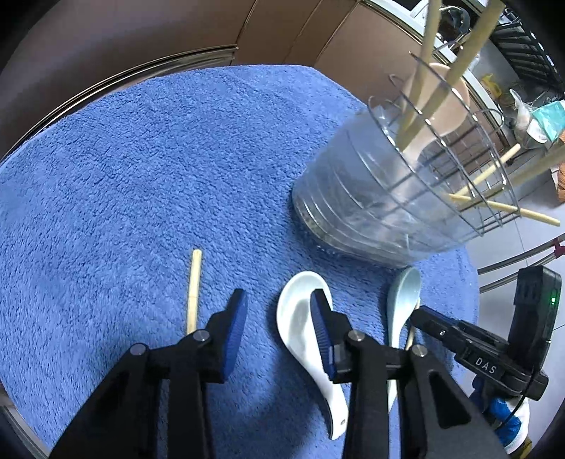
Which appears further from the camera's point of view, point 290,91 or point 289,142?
point 290,91

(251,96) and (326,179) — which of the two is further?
(251,96)

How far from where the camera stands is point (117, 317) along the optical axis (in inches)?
3.53

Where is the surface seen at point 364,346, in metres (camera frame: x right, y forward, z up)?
(0.032, 0.069, -0.041)

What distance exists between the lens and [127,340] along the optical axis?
8.7cm

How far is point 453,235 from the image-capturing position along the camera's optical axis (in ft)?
0.38

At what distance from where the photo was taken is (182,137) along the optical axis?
151 mm

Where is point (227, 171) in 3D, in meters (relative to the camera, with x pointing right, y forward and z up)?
(-0.040, 0.157, 0.051)

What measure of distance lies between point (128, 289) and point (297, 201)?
0.13 m

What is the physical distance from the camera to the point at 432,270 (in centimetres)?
23.0

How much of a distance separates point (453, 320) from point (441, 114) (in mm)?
197

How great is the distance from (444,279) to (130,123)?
0.41 meters

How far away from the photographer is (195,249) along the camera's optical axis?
12.2 centimetres

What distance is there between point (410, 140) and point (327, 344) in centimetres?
9.6

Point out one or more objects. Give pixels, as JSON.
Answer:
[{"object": "clear plastic holder", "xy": [371, 197]}]

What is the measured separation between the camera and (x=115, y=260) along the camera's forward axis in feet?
0.33

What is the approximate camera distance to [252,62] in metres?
0.46

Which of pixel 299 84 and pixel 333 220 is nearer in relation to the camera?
pixel 333 220
